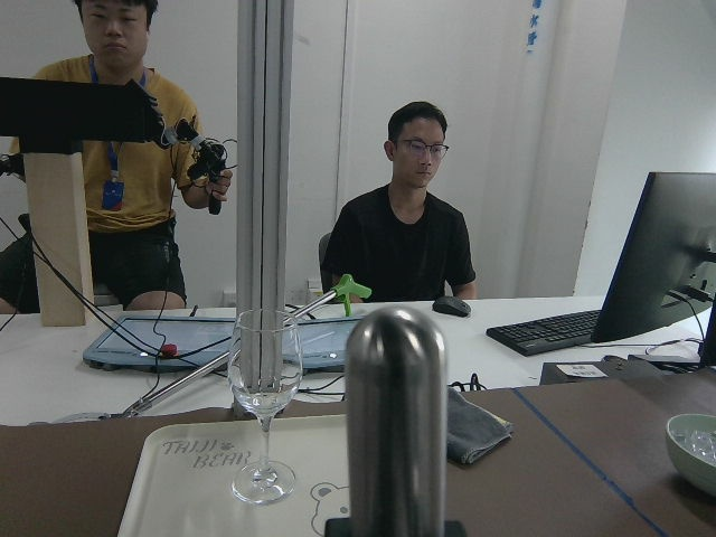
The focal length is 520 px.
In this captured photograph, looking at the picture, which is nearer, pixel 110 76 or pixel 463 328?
pixel 463 328

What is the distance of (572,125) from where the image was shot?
2287 millimetres

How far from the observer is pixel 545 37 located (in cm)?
238.1

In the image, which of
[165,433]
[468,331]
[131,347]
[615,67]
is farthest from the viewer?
[615,67]

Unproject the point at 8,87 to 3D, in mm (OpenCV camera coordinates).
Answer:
(-732, -384, 1081)

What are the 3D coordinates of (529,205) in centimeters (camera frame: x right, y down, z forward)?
(84.0, -32.5, 255.6)

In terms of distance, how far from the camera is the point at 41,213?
3.814 ft

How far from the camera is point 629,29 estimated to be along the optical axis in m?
2.034

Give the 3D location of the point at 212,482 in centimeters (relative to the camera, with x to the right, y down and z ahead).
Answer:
(-16.3, 23.5, 57.9)

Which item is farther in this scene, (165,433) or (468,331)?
(468,331)

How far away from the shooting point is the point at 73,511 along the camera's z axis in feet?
1.717

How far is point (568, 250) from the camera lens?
235.6 cm

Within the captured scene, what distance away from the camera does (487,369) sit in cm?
113.1

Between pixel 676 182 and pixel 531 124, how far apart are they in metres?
1.717

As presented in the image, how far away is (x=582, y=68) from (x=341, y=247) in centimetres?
136.4

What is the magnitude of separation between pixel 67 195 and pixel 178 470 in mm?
828

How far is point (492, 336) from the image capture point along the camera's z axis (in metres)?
1.307

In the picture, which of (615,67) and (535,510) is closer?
(535,510)

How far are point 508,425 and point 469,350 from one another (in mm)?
509

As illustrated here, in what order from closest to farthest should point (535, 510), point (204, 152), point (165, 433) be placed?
point (535, 510) < point (165, 433) < point (204, 152)

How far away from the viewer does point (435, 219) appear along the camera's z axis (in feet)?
5.772

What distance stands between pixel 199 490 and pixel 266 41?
0.502 metres

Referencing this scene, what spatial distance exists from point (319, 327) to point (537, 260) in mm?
1621
